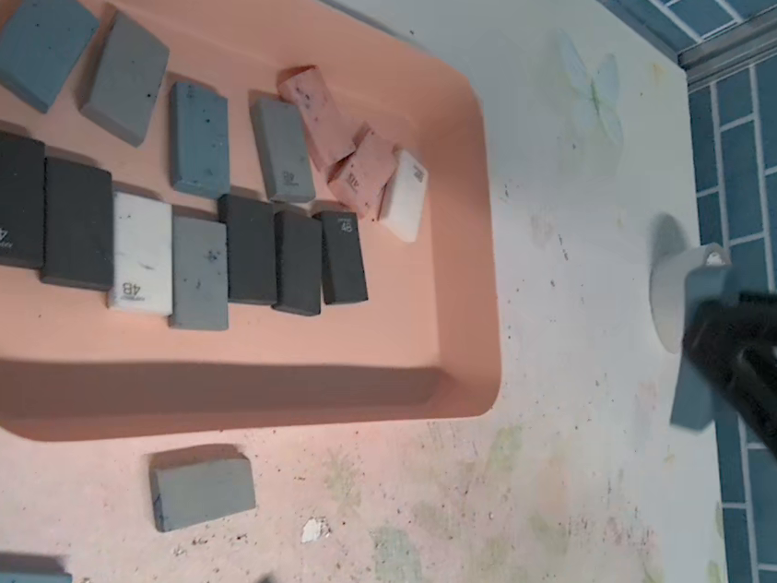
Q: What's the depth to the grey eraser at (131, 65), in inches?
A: 10.1
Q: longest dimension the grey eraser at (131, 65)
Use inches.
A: 1.8
